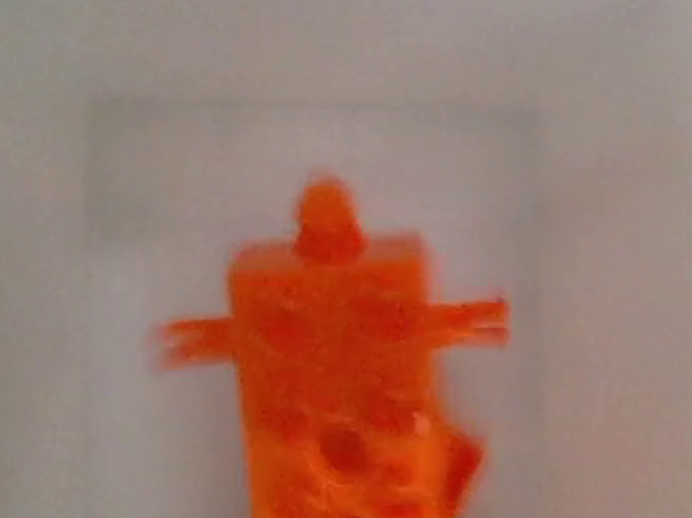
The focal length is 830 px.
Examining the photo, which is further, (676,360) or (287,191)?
(287,191)

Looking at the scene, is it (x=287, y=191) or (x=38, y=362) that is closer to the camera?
(x=38, y=362)

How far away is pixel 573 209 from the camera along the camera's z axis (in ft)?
0.566

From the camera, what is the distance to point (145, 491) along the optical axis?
0.562 ft

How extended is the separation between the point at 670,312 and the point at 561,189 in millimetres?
54

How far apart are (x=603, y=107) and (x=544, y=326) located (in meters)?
0.055

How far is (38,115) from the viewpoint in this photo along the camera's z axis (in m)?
0.141

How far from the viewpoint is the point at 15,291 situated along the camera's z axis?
0.130 m

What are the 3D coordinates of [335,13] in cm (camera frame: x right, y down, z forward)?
(-0.2, -4.0, 13.6)

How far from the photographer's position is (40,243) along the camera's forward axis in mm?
143

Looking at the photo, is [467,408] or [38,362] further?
[467,408]

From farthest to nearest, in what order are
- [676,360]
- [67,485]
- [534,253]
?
[534,253] → [67,485] → [676,360]

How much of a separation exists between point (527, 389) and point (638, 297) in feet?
0.161

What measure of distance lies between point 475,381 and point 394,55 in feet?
0.243

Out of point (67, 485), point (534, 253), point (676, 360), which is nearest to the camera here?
point (676, 360)

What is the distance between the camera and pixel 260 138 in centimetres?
18.2

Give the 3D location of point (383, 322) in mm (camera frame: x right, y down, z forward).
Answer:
(5, 9, 118)

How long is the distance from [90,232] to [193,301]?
2.6 centimetres

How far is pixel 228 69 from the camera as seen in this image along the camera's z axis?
161 millimetres

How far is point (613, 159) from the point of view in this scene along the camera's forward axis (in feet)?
0.491

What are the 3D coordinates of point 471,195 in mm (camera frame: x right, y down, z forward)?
(28, -14, 185)

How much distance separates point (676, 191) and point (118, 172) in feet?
0.366

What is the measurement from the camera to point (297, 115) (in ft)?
0.601
